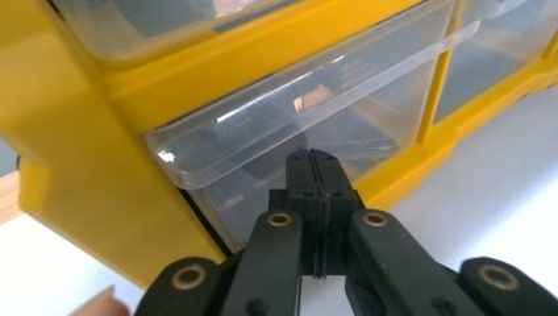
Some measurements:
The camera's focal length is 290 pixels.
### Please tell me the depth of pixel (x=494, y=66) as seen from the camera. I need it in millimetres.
~169 mm

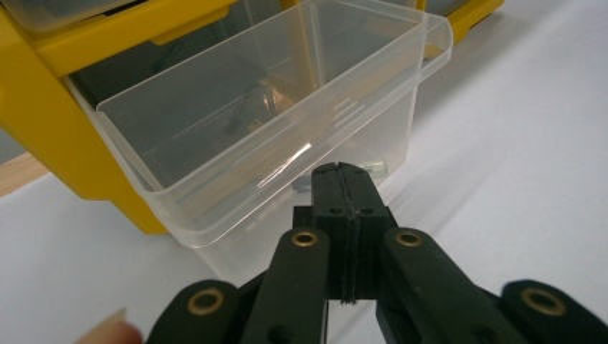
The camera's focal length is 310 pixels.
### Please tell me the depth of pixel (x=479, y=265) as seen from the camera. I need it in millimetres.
~155 mm

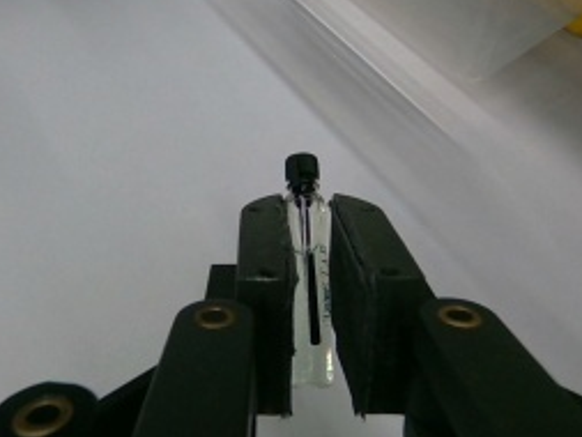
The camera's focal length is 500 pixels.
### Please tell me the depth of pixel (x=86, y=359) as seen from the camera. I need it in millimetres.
~151 mm

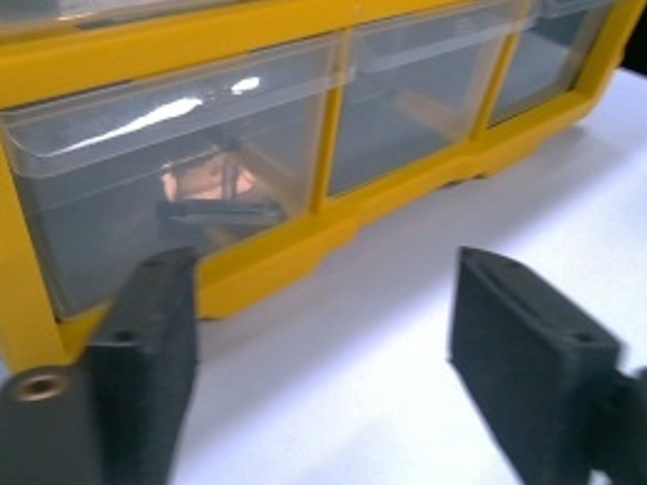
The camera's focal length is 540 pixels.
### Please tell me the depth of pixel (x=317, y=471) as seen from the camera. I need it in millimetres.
~179 mm

